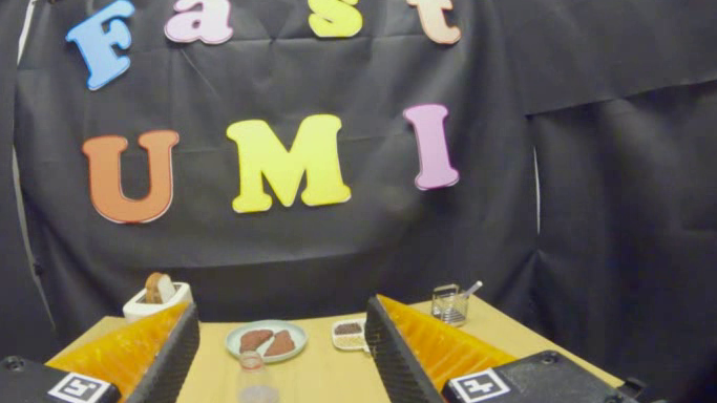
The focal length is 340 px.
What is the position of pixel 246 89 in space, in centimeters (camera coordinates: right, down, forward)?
(-32.4, -38.3, 93.4)

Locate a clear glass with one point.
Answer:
(448, 302)

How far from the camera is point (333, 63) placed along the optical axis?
1.006 metres

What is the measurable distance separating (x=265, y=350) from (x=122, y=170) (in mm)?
708

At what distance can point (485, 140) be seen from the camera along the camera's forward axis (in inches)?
45.68

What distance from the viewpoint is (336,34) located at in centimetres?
100.9

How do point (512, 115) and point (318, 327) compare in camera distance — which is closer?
point (318, 327)

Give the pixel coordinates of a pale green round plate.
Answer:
[268, 358]

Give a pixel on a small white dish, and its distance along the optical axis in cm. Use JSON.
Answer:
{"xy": [349, 335], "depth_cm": 79.4}

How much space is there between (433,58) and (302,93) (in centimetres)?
49.7

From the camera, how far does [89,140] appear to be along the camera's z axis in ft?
2.621

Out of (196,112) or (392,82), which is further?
(392,82)

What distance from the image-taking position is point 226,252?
0.914 m

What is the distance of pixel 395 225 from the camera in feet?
3.434

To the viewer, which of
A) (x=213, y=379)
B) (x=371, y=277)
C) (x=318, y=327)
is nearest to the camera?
(x=213, y=379)

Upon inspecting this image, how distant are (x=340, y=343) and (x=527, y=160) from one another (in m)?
0.963

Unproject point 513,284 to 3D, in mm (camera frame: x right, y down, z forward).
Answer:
(617, 371, 1208)

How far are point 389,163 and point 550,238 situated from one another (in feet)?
2.329

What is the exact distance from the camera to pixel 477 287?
783mm

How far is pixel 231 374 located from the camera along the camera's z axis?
611mm
